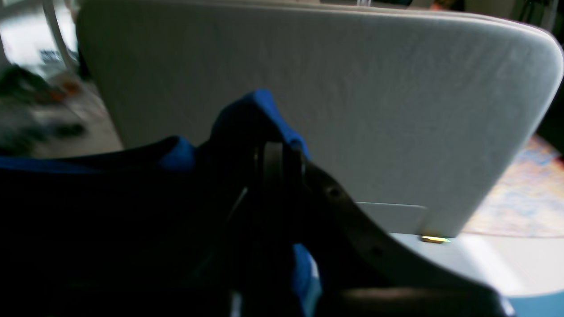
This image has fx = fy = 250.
Operator: The spot at pixel (462, 247) is further than the spot at pixel (389, 52) by how much?
Robot: ~21.1 centimeters
Operator: I'm checking: the spot at pixel (469, 82) further than 80 centimeters from the camera? (yes/no)
Robot: no
Operator: Compute the depth of the spot at pixel (376, 50) in camera coordinates.
Robot: ~33.9 centimeters
Operator: Report the point-to-point distance between the spot at pixel (469, 82) and the spot at pixel (462, 243).
Robot: ~39.3 centimeters
